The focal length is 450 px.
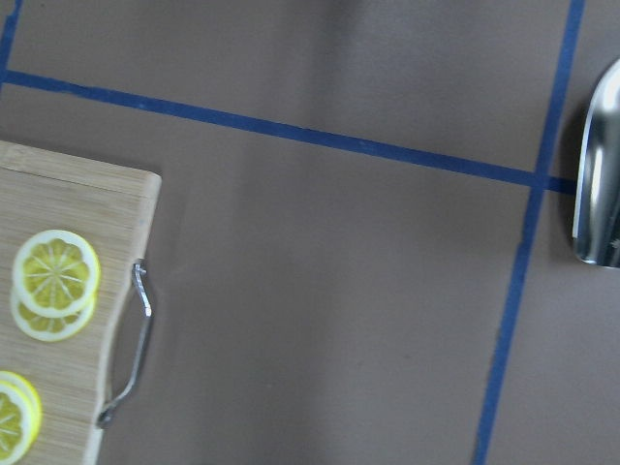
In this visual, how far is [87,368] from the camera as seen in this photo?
305mm

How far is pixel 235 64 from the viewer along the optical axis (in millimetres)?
323

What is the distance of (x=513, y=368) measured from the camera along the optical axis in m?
0.309

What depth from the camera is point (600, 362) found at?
12.09 inches

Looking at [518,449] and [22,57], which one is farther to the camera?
[22,57]

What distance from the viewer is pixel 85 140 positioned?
0.326 m

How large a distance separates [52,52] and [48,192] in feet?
0.352

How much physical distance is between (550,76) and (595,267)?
0.137 metres

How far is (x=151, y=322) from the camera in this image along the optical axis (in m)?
0.320

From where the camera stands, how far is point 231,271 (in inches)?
12.57

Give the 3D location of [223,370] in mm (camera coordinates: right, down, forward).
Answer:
(-62, 99, 318)

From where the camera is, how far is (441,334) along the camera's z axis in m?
0.312

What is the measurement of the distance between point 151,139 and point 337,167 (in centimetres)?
13.6

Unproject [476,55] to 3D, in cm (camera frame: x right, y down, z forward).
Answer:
(11.6, -12.4, 31.6)

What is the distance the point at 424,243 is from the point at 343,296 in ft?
0.224

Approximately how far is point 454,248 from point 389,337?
7.7 cm

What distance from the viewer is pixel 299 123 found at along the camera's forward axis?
320mm

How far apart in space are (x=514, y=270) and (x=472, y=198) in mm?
58

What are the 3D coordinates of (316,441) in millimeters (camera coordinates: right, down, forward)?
(4, 147, 314)
